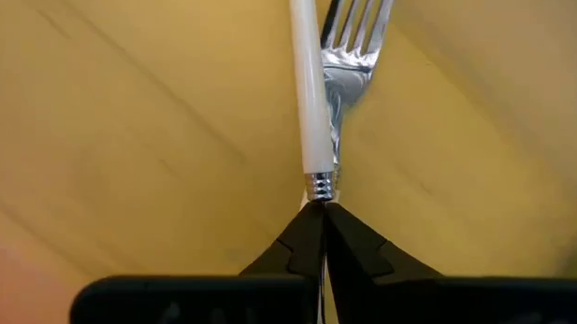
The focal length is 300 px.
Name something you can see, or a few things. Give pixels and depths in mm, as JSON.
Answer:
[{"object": "white-handled fork", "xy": [309, 88], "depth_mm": 96}]

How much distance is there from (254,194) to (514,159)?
9.4 centimetres

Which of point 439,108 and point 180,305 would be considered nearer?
point 180,305

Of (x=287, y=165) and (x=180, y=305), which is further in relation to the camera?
(x=287, y=165)

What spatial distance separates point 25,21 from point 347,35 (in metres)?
0.100

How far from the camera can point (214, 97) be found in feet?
0.328

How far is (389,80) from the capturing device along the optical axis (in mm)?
102

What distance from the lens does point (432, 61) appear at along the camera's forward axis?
0.336 ft

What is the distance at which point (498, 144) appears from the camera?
10.7cm

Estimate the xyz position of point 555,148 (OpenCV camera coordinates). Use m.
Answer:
(0.095, -0.005, 0.106)

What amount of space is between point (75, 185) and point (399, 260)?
0.099 m

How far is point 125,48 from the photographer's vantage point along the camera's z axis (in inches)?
3.82

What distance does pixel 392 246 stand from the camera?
0.071 metres

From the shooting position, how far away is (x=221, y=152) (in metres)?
0.101

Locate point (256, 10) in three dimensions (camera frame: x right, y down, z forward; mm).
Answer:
(-10, -49, 99)

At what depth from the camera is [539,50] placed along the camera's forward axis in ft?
0.306

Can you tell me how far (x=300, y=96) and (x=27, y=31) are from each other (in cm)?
8.7
